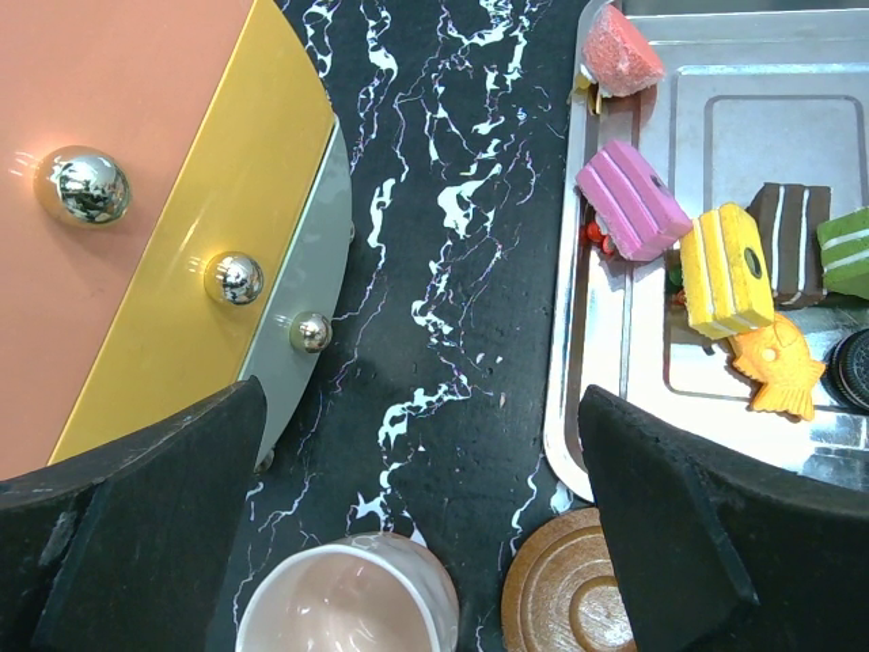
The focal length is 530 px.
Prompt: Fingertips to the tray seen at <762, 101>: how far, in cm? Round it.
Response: 33

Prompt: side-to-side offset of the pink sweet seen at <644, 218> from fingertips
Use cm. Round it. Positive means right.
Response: +12

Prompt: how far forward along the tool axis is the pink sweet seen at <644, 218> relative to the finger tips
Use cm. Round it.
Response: 15

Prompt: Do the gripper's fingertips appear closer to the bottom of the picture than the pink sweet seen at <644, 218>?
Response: yes

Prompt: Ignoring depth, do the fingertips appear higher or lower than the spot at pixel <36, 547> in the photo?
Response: higher

